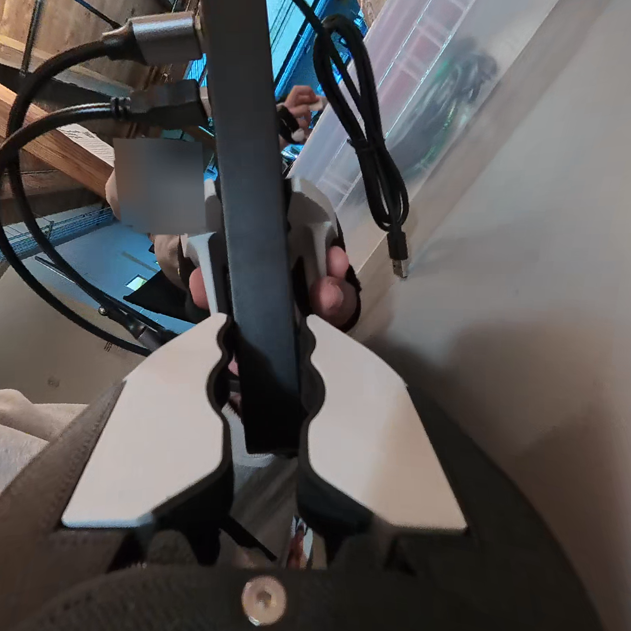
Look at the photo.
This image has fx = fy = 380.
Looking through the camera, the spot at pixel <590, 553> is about 9.5 cm away.
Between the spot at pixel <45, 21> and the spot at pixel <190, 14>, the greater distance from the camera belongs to the spot at pixel <45, 21>.
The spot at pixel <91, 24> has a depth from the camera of 402.0 cm.
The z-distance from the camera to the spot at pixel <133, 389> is 8.6 cm.
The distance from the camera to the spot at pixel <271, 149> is 12.0 cm.
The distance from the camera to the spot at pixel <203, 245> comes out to 15.4 cm.
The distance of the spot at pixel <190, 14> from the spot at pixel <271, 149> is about 6.0 cm.
